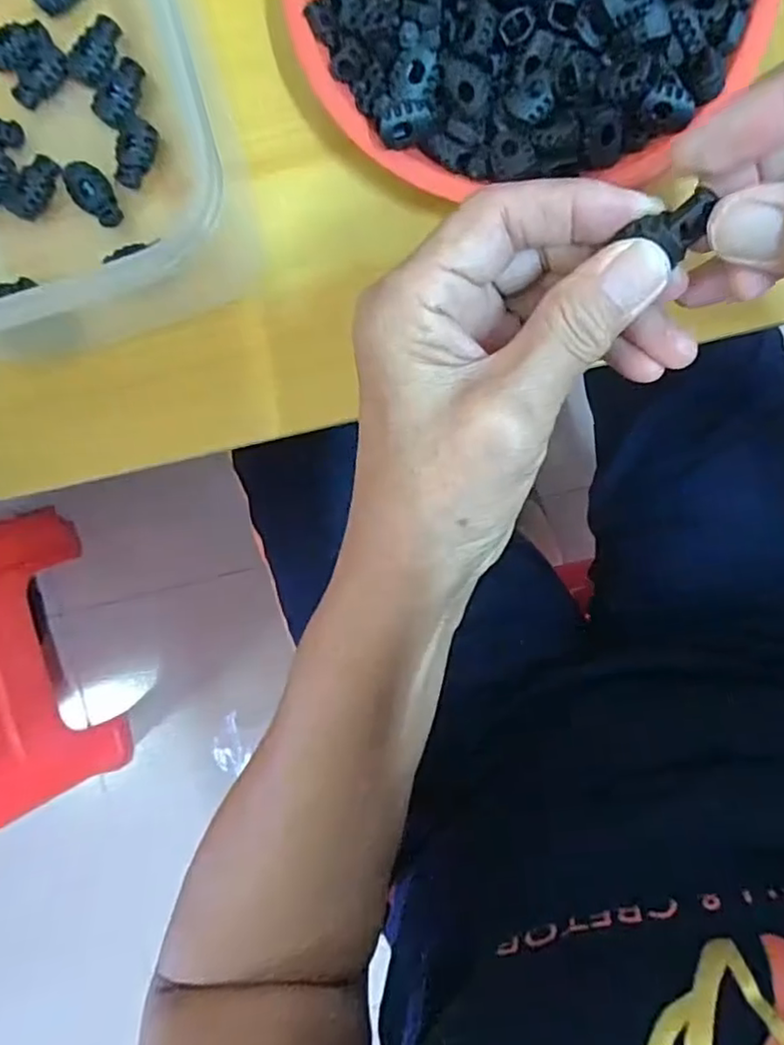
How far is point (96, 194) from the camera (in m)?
0.279
